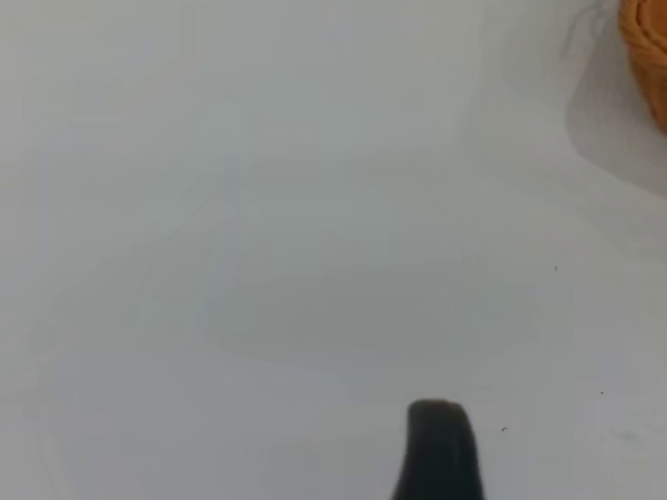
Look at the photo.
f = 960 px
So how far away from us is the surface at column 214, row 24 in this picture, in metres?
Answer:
0.563 m
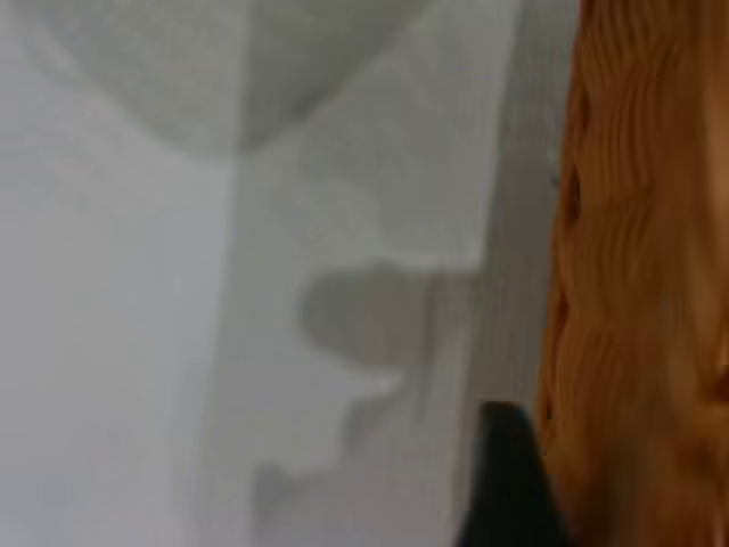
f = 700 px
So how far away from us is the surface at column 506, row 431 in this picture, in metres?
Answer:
0.111 m
